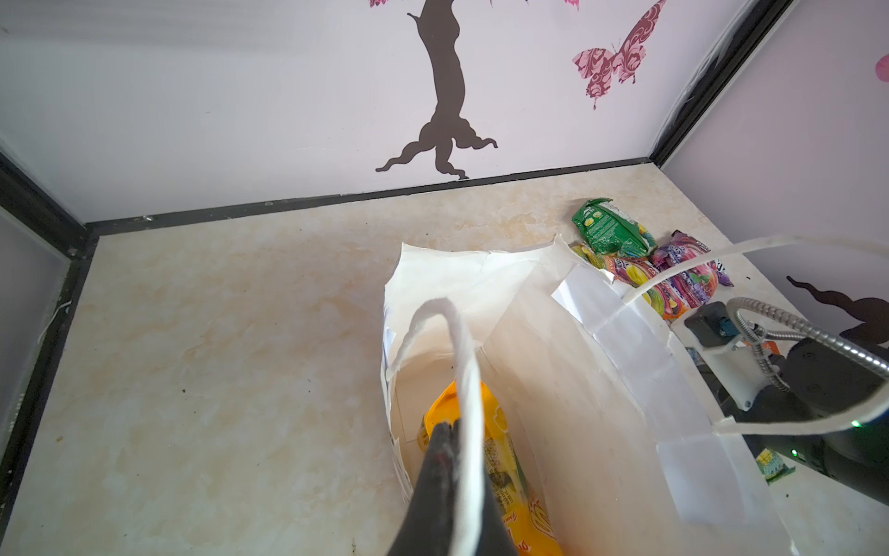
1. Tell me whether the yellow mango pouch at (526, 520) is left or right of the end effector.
right
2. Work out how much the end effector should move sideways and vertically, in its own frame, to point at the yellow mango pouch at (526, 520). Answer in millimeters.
right: 72 and down: 231
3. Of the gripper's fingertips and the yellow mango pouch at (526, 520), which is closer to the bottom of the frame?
the yellow mango pouch at (526, 520)
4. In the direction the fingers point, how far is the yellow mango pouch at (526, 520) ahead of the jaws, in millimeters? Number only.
93
